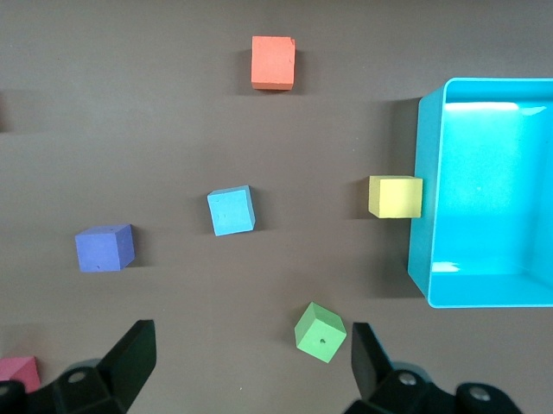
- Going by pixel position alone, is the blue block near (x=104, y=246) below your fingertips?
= no
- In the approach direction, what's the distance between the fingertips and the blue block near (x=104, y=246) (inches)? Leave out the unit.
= 13.3
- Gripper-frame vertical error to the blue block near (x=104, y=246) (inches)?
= down 1.4
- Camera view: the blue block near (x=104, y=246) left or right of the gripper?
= left
